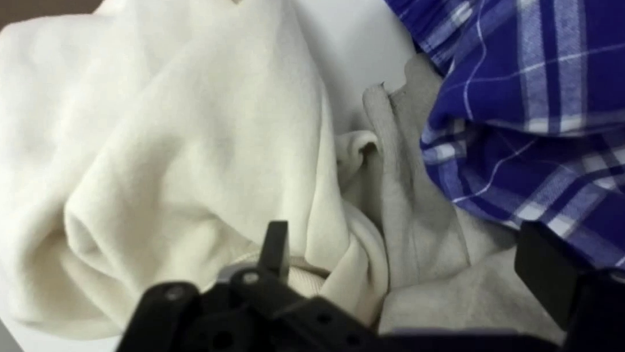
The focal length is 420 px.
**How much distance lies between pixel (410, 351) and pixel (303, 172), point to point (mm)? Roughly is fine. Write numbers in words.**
One hundred thirty-seven millimetres

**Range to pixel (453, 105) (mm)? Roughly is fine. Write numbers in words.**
One hundred eighty-eight millimetres

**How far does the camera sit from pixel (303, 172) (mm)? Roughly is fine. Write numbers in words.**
Two hundred eleven millimetres

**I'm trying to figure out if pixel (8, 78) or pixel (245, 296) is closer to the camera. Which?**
Pixel (245, 296)

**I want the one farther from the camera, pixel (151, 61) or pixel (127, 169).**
Pixel (151, 61)

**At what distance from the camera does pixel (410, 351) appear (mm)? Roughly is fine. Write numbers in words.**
Eighty-one millimetres

